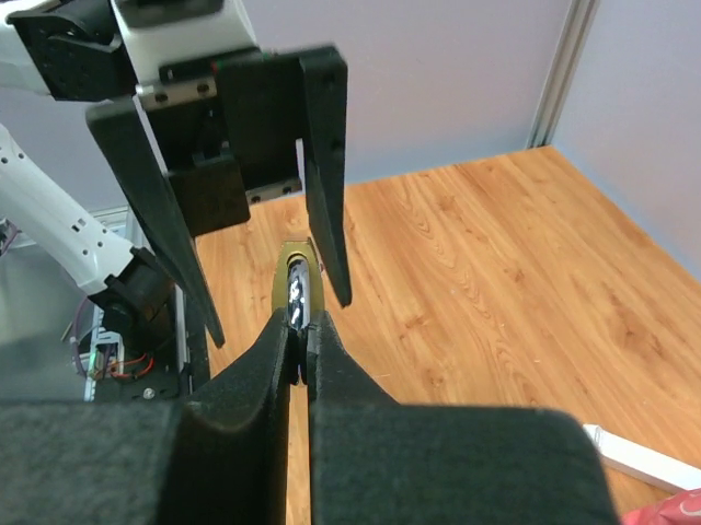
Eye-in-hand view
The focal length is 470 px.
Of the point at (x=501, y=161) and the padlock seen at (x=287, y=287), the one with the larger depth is the point at (x=501, y=161).
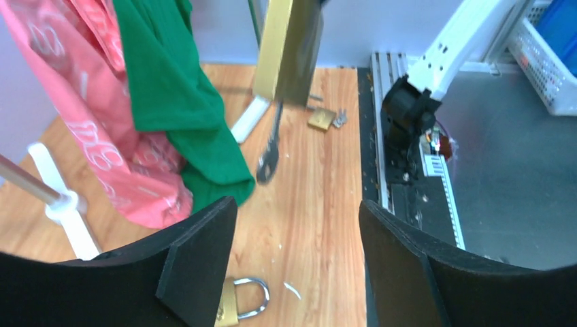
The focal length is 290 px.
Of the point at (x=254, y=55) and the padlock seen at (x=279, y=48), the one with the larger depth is the point at (x=254, y=55).
